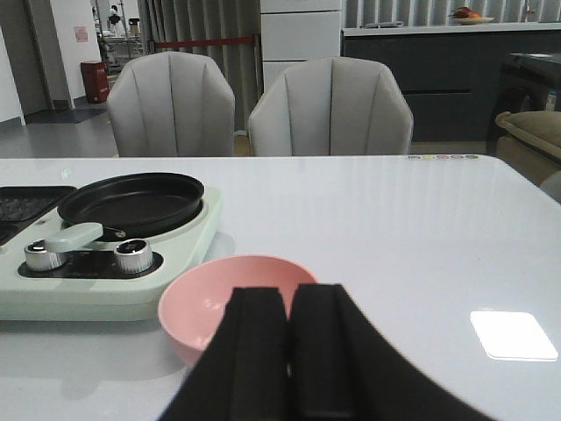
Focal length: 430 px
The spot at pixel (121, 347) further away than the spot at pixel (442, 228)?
no
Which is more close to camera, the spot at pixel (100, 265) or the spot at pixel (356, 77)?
the spot at pixel (100, 265)
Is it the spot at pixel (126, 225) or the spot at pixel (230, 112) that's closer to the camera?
the spot at pixel (126, 225)
